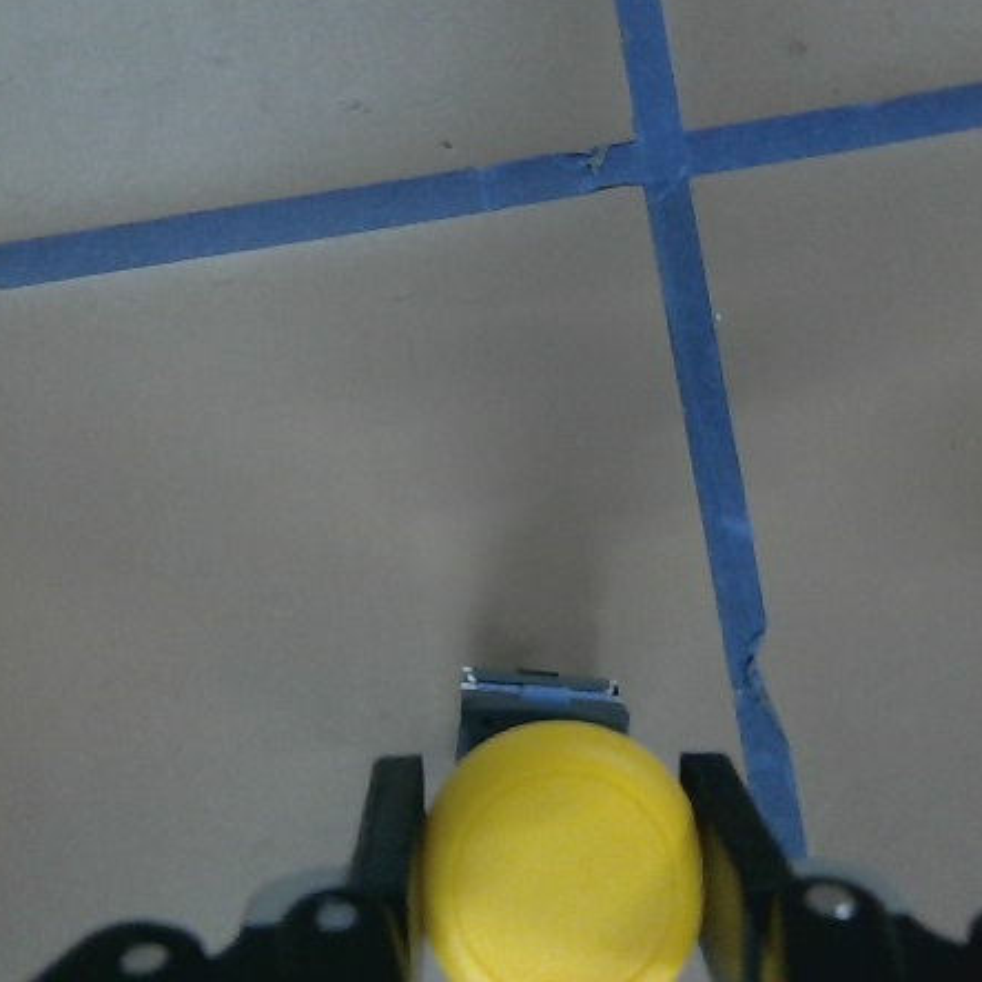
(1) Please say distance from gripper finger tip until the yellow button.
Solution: 1.5cm.
